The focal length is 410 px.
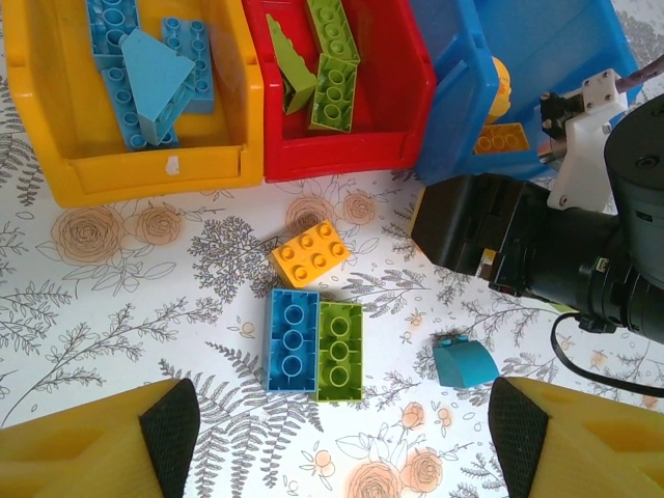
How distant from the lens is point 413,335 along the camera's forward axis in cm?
31.1

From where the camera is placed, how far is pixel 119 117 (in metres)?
0.255

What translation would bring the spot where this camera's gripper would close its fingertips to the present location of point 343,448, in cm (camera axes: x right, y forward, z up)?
(0.4, 17.9, -10.1)

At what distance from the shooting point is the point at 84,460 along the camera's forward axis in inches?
2.33

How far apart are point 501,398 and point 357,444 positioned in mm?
217

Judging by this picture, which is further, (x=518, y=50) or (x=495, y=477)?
(x=518, y=50)

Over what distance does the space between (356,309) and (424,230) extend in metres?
0.071

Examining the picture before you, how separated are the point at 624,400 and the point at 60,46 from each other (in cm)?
53.5

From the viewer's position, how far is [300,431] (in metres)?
0.266

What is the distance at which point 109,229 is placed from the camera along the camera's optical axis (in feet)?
0.844

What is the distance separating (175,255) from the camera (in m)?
0.267

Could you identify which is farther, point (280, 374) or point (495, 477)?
point (495, 477)

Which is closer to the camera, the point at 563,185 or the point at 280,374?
the point at 563,185

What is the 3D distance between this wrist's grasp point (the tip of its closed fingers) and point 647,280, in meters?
0.154

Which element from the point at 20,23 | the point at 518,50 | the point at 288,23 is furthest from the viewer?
the point at 518,50

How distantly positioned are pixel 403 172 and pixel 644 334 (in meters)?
0.206

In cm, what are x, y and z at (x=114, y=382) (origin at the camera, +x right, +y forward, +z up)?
(-13.1, 23.8, -7.9)

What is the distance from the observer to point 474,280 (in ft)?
1.123

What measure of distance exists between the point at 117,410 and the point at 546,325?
0.364 metres

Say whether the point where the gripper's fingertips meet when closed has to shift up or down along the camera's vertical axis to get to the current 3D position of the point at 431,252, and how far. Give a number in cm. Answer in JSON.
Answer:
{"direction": "up", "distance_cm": 3.2}

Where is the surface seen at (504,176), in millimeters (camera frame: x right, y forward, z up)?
(98, 233, 42)

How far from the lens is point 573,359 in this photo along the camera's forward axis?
357mm

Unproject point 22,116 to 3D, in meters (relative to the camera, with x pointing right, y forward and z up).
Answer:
(-0.151, 0.193, 0.064)

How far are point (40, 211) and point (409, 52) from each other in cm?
26.3

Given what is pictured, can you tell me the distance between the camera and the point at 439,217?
0.850 ft

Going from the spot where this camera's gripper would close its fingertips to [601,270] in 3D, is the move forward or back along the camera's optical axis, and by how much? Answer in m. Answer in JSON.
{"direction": "forward", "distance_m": 0.105}

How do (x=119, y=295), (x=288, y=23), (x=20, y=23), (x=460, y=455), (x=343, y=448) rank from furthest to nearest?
(x=288, y=23)
(x=460, y=455)
(x=343, y=448)
(x=119, y=295)
(x=20, y=23)
